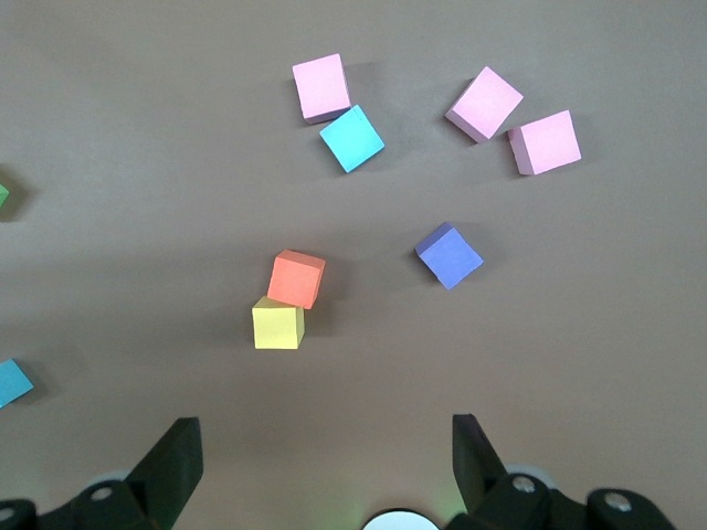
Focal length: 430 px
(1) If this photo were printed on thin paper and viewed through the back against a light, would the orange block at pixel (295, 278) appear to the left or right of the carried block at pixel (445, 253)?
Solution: Right.
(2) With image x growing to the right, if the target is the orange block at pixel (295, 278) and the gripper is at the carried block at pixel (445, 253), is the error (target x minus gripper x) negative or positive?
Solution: Negative.
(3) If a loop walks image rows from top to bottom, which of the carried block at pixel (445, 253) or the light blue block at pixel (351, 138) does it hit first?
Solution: The light blue block.
